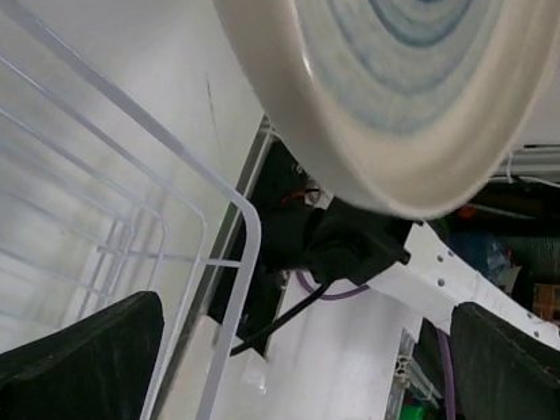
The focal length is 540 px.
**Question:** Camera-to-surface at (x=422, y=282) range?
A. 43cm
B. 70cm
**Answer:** A. 43cm

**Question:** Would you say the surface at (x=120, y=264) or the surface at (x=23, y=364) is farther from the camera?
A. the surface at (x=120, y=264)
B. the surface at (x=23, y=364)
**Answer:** A. the surface at (x=120, y=264)

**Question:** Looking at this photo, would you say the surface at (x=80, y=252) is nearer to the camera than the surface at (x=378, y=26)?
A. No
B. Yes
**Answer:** A. No

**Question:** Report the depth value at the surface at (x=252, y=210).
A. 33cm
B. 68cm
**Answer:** A. 33cm

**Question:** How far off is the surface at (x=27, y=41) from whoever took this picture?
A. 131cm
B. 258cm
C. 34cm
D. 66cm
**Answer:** C. 34cm

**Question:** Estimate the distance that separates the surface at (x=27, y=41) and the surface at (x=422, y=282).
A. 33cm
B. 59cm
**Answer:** A. 33cm

